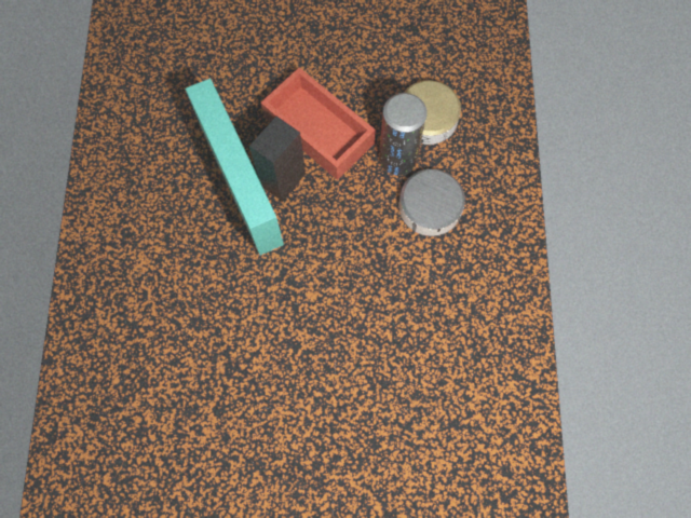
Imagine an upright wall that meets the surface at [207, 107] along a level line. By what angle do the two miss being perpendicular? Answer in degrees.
Approximately 0°
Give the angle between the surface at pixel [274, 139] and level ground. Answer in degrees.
Approximately 0°
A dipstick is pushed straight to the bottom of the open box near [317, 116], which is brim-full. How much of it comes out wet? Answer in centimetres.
Approximately 3.4 cm
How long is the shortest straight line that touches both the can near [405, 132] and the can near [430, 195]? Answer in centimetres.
Approximately 1.5 cm
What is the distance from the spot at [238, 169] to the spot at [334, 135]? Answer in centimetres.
Approximately 18.0 cm
